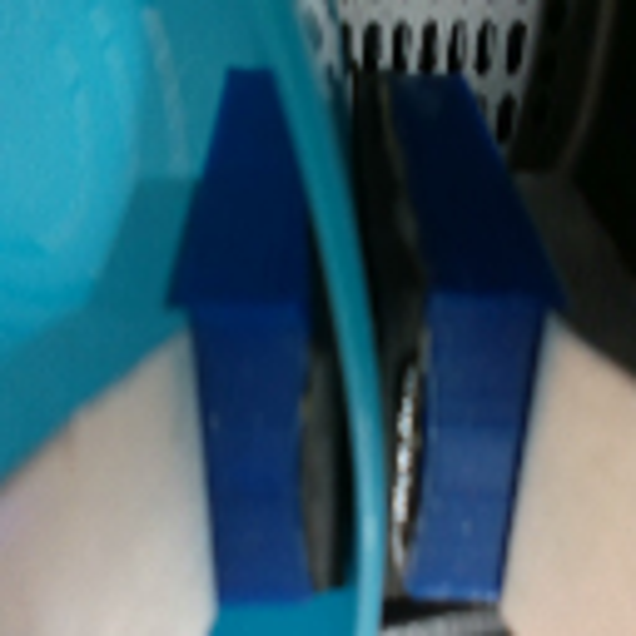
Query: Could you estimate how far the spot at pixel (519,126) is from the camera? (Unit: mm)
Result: I'd say 224 millimeters.
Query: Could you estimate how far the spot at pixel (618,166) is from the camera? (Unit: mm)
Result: I'd say 234 millimeters.
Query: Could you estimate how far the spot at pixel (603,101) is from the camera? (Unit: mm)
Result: I'd say 226 millimeters.
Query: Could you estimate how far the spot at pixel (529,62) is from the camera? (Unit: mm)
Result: I'd say 217 millimeters.
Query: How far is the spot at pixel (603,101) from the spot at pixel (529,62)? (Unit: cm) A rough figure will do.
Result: Approximately 3 centimeters.
